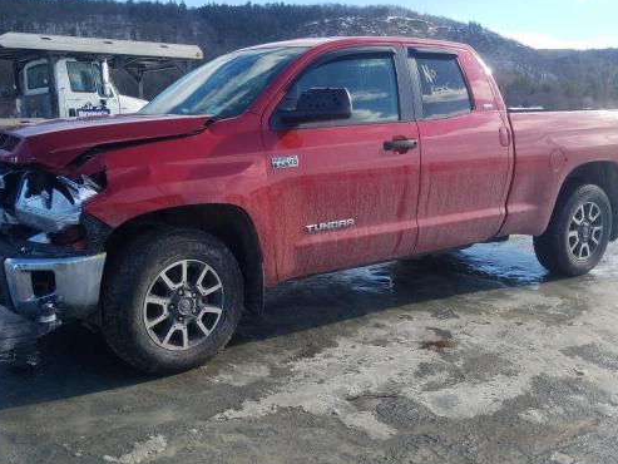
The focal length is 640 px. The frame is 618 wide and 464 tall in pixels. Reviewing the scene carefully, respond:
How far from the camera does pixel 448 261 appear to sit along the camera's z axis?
631cm

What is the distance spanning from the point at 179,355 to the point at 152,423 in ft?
1.86

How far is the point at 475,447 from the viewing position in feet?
9.36

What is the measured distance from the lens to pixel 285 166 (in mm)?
3790

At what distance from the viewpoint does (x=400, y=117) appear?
4.41 m

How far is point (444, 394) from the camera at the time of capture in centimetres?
337

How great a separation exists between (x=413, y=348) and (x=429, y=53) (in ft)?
7.16

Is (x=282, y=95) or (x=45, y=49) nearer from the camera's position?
(x=282, y=95)

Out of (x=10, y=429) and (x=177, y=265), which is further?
(x=177, y=265)

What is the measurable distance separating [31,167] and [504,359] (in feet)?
9.45

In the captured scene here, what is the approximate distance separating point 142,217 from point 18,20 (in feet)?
276

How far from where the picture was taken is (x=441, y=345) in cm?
408

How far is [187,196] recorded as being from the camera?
341 centimetres

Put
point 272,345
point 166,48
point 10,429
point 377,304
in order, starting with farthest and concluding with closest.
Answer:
point 166,48
point 377,304
point 272,345
point 10,429

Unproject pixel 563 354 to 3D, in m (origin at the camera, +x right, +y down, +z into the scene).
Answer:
(1.54, 0.74, 3.97)

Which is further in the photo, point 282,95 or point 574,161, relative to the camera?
point 574,161

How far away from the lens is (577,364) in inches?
151

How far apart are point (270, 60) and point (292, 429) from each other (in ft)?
7.92

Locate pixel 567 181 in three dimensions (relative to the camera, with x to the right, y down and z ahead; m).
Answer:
(2.21, -0.43, 5.61)

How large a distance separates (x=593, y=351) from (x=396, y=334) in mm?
1191

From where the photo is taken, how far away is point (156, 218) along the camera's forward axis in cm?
350

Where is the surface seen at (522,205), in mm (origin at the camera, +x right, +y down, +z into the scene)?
(1681, -213, 5166)

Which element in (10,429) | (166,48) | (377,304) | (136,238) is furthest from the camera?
(166,48)
